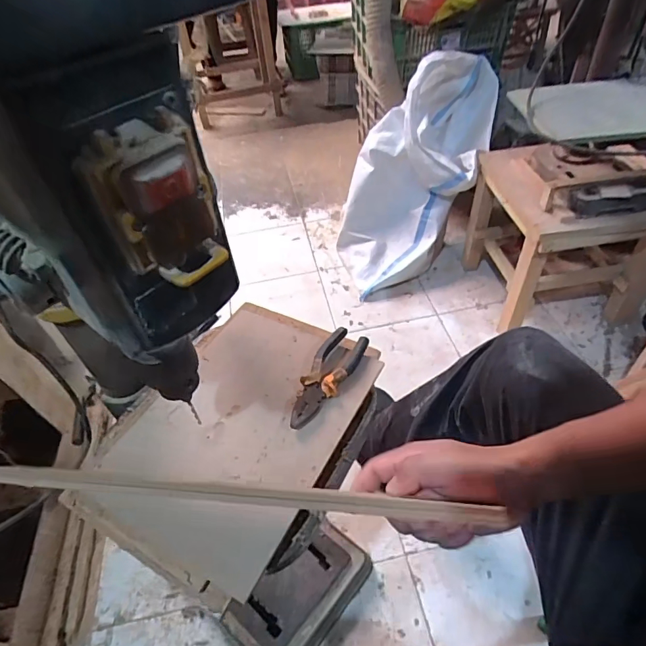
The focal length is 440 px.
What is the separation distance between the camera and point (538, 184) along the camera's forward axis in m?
0.985

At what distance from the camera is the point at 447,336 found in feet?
4.037

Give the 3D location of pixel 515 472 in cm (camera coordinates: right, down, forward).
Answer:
(15.1, 11.7, 34.7)

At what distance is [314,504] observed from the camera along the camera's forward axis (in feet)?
1.097

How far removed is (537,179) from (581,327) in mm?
448

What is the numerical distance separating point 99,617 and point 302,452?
0.690 meters

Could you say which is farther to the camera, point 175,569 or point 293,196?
point 293,196

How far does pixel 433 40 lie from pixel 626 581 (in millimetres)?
1430

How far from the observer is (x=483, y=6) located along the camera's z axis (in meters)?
1.244

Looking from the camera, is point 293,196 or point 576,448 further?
point 293,196

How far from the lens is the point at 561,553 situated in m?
0.439

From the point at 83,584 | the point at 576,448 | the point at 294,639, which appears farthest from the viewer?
the point at 83,584

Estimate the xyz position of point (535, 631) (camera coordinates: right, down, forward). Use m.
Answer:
(0.367, 0.532, 0.763)

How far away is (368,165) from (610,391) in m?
1.079

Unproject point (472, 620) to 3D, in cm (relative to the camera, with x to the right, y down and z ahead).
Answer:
(26.4, 52.7, 78.4)

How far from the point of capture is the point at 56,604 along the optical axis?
2.633 ft

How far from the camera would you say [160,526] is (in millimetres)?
400

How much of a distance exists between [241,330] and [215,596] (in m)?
0.303

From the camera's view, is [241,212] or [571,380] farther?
[241,212]

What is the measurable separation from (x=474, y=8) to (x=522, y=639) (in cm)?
151.2

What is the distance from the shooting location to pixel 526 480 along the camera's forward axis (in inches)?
13.66

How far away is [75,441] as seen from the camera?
0.574 metres

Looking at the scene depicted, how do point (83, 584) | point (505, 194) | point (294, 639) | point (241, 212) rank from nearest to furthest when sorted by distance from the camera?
1. point (294, 639)
2. point (83, 584)
3. point (505, 194)
4. point (241, 212)
